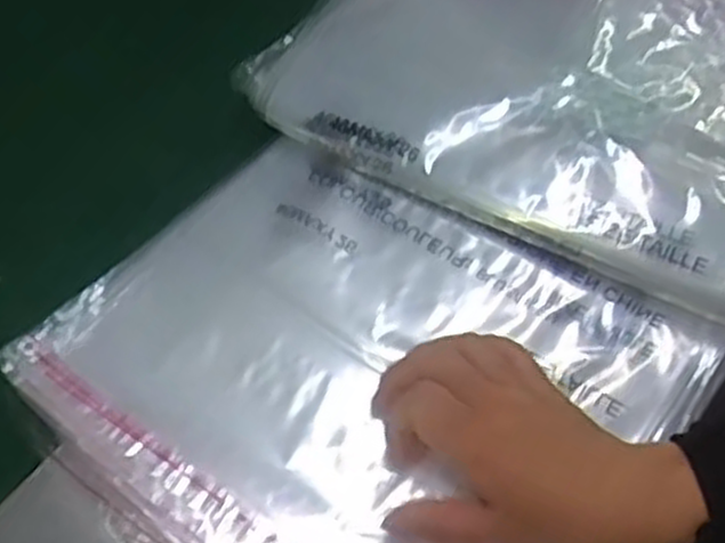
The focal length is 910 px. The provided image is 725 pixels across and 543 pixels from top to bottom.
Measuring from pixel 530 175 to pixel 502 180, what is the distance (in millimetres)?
15

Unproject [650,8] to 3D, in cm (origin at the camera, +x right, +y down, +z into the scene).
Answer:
(17.0, -15.5, 53.8)

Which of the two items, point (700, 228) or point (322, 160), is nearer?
point (700, 228)

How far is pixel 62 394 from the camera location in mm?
450

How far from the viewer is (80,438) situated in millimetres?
436

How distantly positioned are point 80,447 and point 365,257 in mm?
175

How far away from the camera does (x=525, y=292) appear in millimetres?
479

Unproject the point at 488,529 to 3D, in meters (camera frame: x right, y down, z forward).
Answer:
(0.054, 0.111, 0.388)

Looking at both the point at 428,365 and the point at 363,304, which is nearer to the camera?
the point at 428,365

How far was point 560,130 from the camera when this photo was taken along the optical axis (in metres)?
0.49

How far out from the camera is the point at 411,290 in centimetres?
48.6

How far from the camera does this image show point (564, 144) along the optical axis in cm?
49.1

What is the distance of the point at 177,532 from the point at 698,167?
1.058 feet

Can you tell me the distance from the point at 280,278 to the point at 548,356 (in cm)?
14.7

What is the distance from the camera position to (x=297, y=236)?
50.3cm

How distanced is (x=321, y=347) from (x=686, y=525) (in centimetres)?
19.5

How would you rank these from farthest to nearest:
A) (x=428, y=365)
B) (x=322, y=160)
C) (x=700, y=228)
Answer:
(x=322, y=160) > (x=700, y=228) > (x=428, y=365)

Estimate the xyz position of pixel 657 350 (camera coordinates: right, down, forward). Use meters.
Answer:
(0.150, 0.040, 0.458)

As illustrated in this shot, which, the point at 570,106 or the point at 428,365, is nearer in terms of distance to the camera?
the point at 428,365

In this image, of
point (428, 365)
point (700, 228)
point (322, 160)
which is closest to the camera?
point (428, 365)

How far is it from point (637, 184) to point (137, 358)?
0.900 ft

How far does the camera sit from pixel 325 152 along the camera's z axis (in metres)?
0.53

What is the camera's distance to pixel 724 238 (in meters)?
0.46
